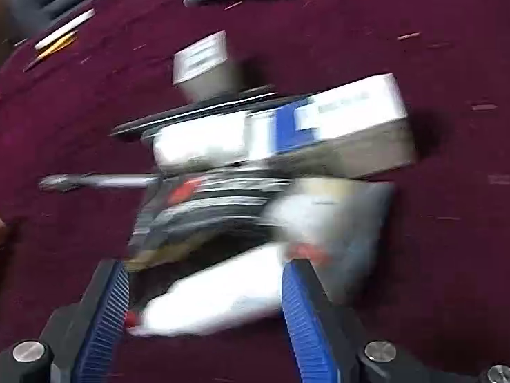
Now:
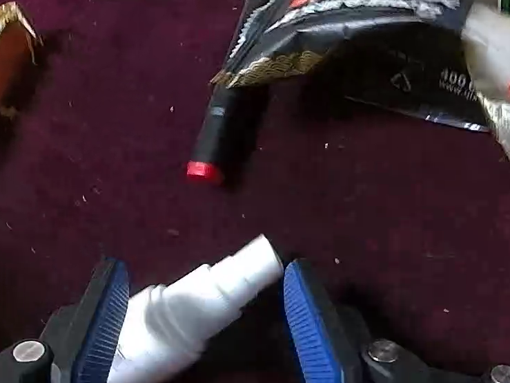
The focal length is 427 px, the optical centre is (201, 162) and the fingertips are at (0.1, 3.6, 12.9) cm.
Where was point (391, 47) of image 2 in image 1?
[239, 229]
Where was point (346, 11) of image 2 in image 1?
[201, 211]
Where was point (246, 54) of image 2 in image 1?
[140, 244]
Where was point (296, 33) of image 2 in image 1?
[163, 230]
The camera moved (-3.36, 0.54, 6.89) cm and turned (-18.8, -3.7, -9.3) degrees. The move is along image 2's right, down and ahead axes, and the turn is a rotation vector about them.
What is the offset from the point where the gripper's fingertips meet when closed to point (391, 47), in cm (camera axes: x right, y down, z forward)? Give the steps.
Match in image 1: (239, 229)
Lens distortion: too large to triangulate
Depth by eye ≈ 11.6 cm
Right of the camera ≈ 5.7 cm
Down from the camera ≈ -3.5 cm
From the fingertips = (right, down, depth) - fingertips = (5.7, -3.5, 11.6) - (0.1, 3.6, 12.9) = (5.6, -7.1, -1.3) cm
Would closing now pinch that exact spot? no
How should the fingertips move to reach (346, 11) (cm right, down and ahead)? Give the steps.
Match in image 1: (201, 211)
Lens distortion: too large to triangulate
Depth by eye ≈ 11.8 cm
Right of the camera ≈ 4.4 cm
Down from the camera ≈ -4.6 cm
From the fingertips = (right, down, depth) - fingertips = (4.4, -4.6, 11.8) - (0.1, 3.6, 12.9) = (4.3, -8.2, -1.1) cm
Would closing now pinch that exact spot? no
